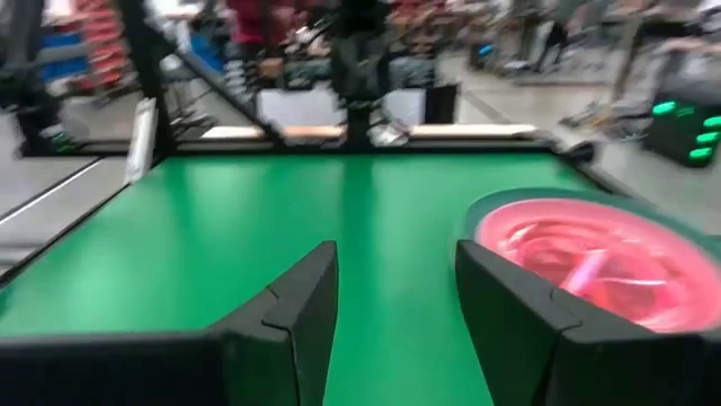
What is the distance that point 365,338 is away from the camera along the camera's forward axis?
303mm

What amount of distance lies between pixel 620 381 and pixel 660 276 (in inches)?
13.94

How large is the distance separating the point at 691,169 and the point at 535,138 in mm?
2902

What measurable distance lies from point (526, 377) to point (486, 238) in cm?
30.7

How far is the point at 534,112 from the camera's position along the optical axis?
3678 millimetres

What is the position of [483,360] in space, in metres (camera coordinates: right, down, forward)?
(0.030, 0.038, 0.088)

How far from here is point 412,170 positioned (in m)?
0.600

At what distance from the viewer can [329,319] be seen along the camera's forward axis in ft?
0.289

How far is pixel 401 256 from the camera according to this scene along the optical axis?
401 mm

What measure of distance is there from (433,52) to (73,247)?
48.2cm

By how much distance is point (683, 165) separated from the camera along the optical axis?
2759 mm

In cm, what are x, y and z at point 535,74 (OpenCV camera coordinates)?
(234.6, -172.2, 486.0)

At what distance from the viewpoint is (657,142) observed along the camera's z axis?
9.560ft

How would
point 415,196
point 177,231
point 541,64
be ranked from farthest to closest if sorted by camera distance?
1. point 541,64
2. point 415,196
3. point 177,231

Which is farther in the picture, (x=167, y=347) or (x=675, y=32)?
(x=675, y=32)

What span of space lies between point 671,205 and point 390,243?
2.621 metres

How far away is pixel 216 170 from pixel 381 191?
0.926 ft

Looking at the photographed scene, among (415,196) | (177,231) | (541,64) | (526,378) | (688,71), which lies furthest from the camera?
(541,64)

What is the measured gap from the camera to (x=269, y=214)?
48.6 cm

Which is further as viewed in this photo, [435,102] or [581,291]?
[435,102]

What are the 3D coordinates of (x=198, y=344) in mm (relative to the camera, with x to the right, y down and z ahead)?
(-16, 14, 36)

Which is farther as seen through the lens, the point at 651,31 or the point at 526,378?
the point at 651,31

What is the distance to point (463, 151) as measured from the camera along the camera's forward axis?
666 mm
